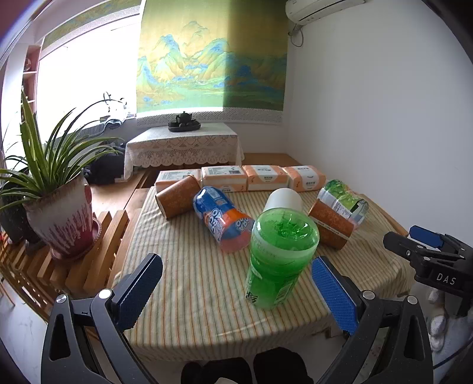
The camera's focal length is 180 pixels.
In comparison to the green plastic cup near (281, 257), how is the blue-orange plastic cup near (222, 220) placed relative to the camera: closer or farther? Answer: farther
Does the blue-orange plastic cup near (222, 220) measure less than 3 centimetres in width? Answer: No
